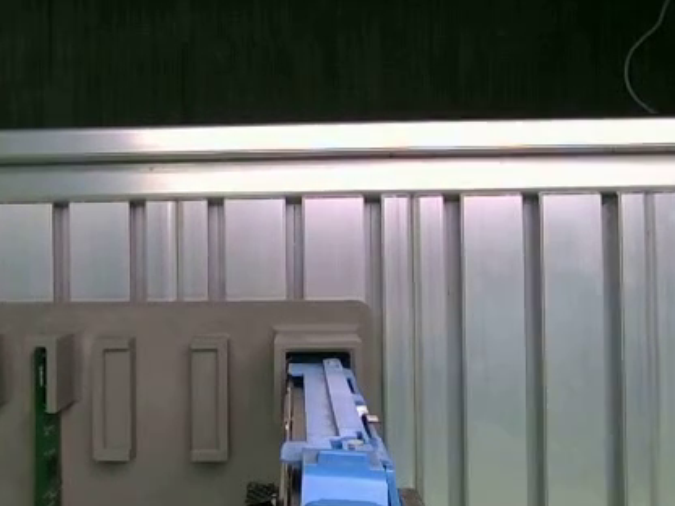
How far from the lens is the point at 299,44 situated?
115.1cm

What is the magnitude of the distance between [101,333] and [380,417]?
14.4 cm

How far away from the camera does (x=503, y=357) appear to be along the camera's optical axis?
1.081 ft

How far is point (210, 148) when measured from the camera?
0.32 m

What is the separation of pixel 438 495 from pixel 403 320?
3.54 inches

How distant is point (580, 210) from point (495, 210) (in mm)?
43

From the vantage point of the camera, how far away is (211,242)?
0.32 m

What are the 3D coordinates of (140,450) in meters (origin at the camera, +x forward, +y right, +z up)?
(0.308, -0.096, -0.096)

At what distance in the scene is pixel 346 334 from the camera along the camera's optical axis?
0.30 m

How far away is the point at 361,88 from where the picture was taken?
1.16 meters

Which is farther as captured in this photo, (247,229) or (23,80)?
(23,80)

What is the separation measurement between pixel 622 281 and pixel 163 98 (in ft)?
3.20

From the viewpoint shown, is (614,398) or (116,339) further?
(614,398)

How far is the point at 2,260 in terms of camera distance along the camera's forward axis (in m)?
0.31

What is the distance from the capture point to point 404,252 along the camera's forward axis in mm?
326

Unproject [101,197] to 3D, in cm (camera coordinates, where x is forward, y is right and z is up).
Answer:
(31.7, -12.0, 2.8)

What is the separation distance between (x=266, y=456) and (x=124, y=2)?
1055mm

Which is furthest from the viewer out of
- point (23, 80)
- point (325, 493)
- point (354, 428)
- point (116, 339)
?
point (23, 80)

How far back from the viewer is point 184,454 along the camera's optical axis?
309 millimetres

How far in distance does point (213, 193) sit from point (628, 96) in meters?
1.07

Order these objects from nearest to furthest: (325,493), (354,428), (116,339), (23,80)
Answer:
(325,493), (354,428), (116,339), (23,80)

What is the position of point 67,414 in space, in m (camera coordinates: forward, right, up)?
(0.307, -0.133, -0.079)

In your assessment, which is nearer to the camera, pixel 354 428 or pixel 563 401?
pixel 354 428
